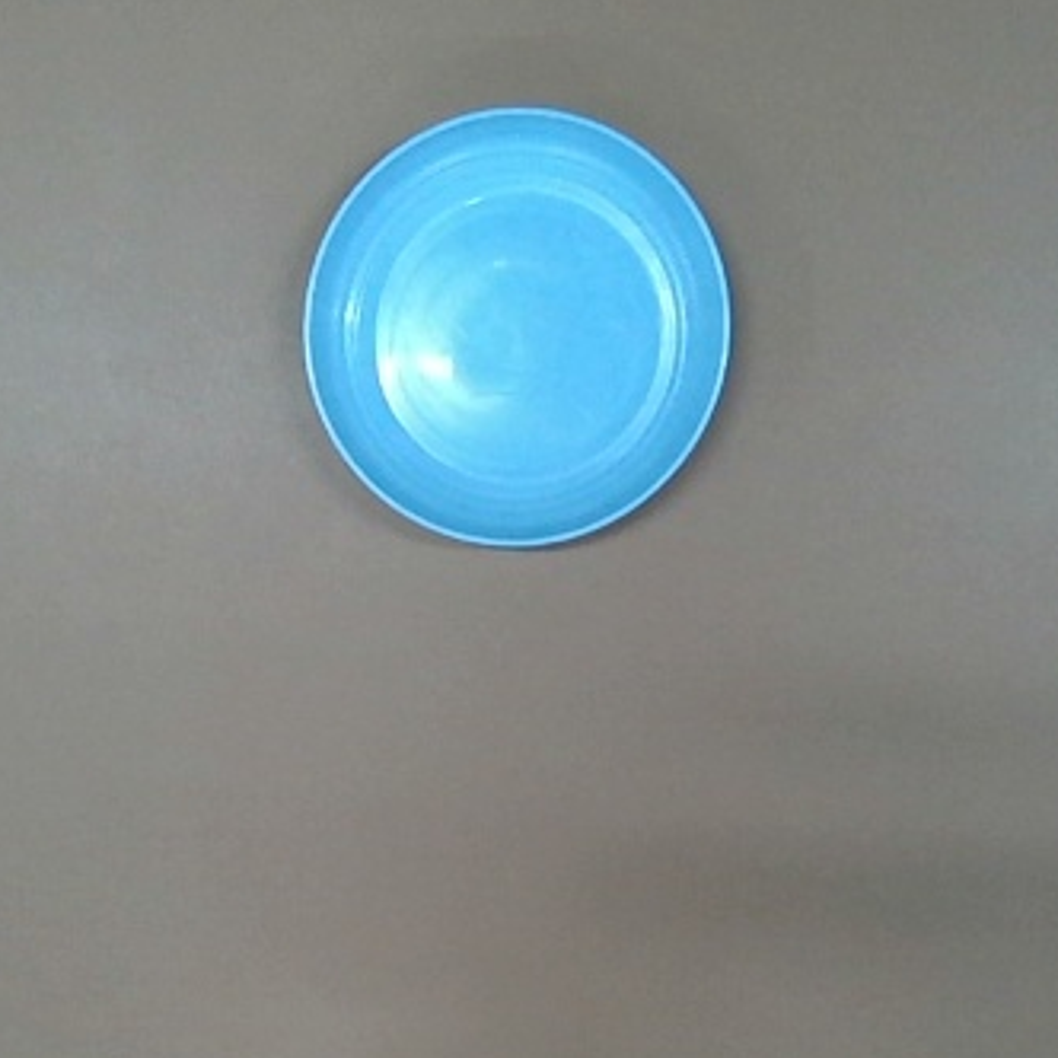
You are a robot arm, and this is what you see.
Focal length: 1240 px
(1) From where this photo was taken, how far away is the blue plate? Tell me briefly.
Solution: The camera sees the blue plate at a depth of 0.593 m.
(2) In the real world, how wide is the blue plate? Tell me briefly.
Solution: The blue plate has a width of 0.200 m.
